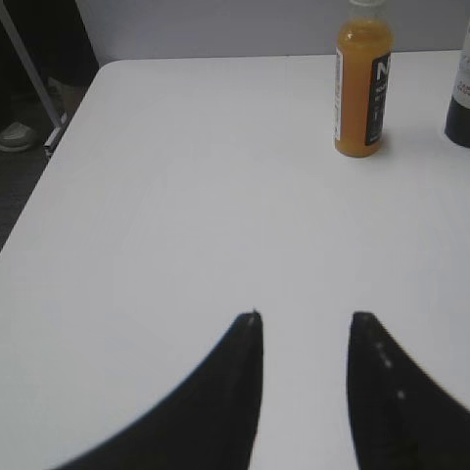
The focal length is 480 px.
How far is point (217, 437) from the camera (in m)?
0.069
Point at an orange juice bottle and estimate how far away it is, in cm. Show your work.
Pixel: (362, 78)
Opposite edges: (335, 77), (387, 79)
Span in the image = sqrt((387 - 335)^2 + (79 - 77)^2) = 52 px
Actual span ≈ 4.9 cm
Depth = focal length * actual span / span in the image = 480 * 4.9 / 52 = 45.2 cm
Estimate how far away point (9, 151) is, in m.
1.776
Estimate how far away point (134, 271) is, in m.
0.401
